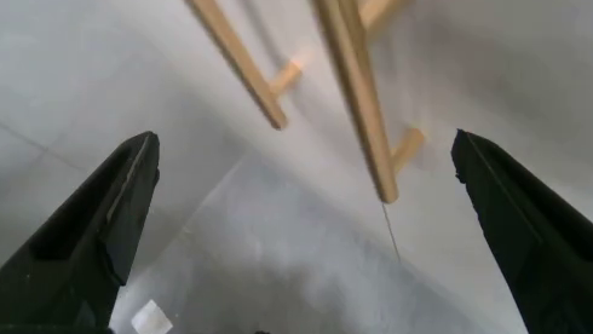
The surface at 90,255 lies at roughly 3.2in from the camera.
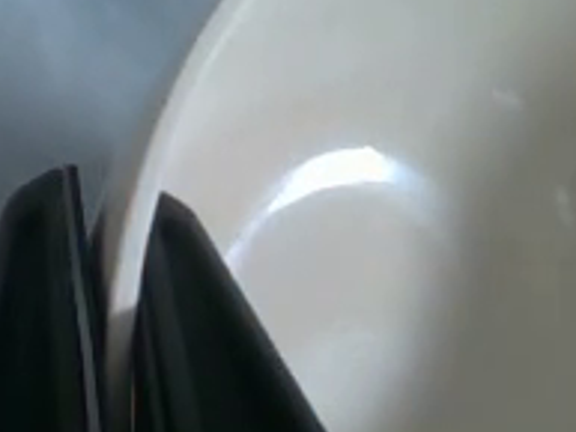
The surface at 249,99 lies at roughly 5.6in from the camera.
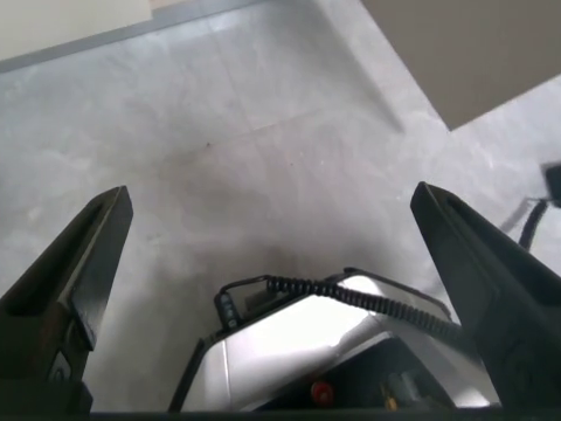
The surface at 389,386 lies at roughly 19.5in from the camera.
